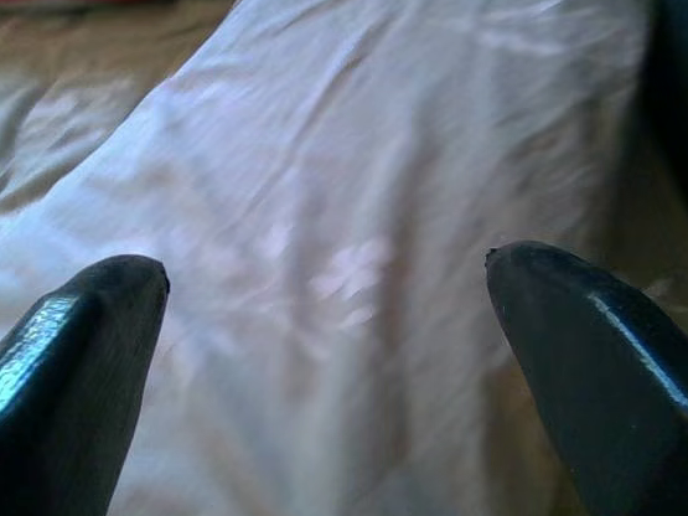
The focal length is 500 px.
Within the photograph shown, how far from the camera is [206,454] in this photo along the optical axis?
0.189 metres

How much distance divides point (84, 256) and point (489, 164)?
0.706ft

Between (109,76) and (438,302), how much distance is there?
0.498 metres

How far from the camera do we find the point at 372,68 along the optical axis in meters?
0.310

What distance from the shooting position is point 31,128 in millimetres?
513

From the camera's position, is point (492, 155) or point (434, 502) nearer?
point (434, 502)

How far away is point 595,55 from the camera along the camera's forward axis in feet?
1.001

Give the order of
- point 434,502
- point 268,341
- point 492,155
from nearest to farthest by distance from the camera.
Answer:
point 434,502, point 268,341, point 492,155

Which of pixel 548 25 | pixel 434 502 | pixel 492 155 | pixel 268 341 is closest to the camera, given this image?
pixel 434 502

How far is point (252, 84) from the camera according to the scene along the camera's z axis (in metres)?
0.326

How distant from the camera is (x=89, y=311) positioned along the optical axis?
7.1 cm

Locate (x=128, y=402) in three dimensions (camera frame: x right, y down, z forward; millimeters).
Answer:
(-36, 24, 84)

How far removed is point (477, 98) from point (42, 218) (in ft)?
0.852

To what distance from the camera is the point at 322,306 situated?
0.216m

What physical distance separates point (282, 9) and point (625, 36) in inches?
9.47

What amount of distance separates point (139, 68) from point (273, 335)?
457 mm

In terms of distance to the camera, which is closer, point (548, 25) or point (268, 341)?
point (268, 341)

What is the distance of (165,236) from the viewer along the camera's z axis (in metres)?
0.259

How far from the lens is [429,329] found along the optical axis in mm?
206

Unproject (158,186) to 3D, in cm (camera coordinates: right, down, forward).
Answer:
(-10.6, -4.1, 28.3)

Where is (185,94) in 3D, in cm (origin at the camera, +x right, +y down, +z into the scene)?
(-10.8, -11.1, 33.6)

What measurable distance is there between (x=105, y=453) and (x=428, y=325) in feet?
0.491

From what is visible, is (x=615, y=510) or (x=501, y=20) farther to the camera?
(x=501, y=20)
